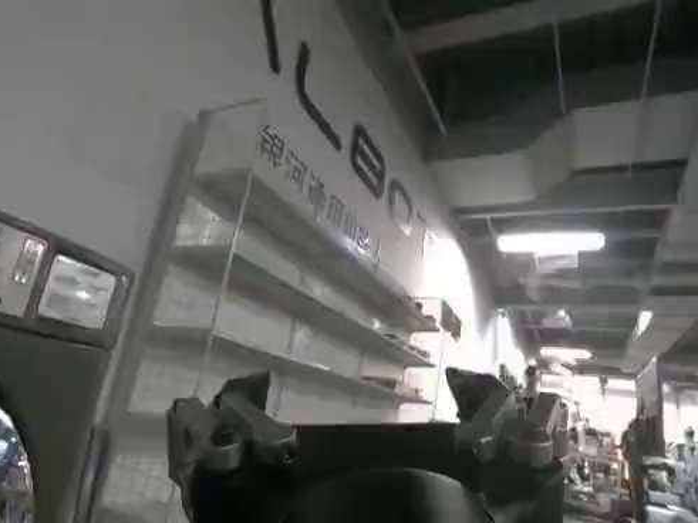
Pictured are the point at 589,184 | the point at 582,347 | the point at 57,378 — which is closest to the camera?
the point at 57,378

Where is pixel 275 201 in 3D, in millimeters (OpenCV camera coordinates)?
(-324, -261, 2054)

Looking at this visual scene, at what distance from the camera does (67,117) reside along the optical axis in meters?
1.528

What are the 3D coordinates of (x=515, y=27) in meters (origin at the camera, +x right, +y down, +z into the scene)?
(1.251, -1.759, 3.580)

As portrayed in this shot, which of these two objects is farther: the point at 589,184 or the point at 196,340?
the point at 589,184

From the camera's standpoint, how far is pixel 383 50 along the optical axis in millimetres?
3915

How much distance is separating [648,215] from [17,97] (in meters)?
6.438

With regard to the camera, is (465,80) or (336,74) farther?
(465,80)

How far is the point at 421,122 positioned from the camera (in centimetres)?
480.2

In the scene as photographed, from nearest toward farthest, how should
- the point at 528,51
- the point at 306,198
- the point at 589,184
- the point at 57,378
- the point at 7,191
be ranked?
the point at 57,378 → the point at 7,191 → the point at 306,198 → the point at 528,51 → the point at 589,184

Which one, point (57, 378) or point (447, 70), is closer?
point (57, 378)

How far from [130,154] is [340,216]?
66.63 inches

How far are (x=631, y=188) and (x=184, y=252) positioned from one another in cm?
516.9

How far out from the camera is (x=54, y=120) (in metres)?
1.491

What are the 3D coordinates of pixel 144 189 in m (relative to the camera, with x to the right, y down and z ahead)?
(-0.788, -0.275, 1.795)

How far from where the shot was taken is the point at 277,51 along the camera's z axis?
8.478 ft

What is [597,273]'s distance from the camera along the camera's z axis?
700.4 cm

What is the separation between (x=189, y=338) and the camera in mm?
1666

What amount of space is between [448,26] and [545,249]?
3248mm

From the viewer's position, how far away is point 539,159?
4691mm

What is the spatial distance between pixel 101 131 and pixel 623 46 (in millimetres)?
4212

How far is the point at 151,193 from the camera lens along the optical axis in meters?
1.830

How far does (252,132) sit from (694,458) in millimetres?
7006
